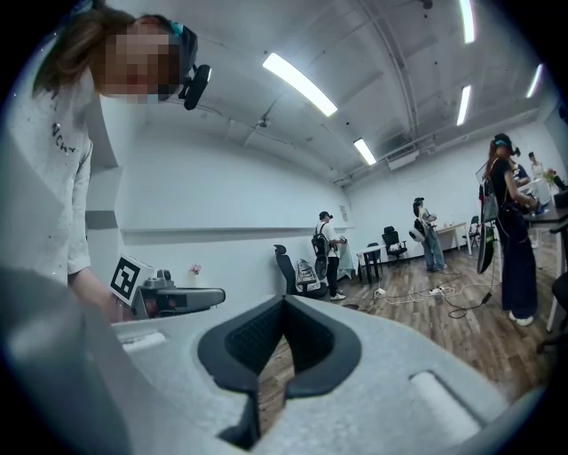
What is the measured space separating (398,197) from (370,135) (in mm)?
2251

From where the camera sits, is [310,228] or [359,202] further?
[359,202]

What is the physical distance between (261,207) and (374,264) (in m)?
3.104

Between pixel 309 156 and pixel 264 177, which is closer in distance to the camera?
pixel 264 177

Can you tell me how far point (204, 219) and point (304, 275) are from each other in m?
1.609

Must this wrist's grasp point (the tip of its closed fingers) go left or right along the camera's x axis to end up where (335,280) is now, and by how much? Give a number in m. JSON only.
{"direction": "right", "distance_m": 0.973}

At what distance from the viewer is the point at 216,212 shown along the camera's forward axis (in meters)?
1.709

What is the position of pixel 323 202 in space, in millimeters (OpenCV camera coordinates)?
(1112, -703, 3669)

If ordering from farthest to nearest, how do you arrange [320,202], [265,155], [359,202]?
[359,202]
[320,202]
[265,155]

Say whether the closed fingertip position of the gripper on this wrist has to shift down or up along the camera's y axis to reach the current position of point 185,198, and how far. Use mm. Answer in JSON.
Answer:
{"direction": "up", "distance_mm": 418}

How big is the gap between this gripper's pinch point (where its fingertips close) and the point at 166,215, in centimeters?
182.3

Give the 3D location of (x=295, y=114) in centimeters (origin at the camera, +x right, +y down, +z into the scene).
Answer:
(22.1, -213.2, 208.4)

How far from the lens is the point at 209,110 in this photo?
1.461 metres

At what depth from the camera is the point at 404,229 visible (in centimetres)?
351.1

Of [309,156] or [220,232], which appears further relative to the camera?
[309,156]

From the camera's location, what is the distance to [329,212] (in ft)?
12.259

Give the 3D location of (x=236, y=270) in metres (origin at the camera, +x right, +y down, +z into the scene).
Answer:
(-0.676, 0.618, 1.783)

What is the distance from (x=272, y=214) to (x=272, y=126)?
1763 mm

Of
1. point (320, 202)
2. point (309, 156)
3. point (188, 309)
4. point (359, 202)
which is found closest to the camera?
point (188, 309)

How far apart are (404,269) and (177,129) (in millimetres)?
5690

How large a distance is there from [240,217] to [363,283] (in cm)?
300.9

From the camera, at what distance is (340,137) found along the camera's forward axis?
2.829 m

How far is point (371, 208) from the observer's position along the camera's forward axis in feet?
14.237

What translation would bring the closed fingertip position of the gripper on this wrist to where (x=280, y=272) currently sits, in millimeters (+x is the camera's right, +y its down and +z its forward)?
(-53, 745, 2166)

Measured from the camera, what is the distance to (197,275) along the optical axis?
56.09 inches

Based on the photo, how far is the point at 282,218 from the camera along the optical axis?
249.7 cm

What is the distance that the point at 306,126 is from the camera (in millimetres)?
2414
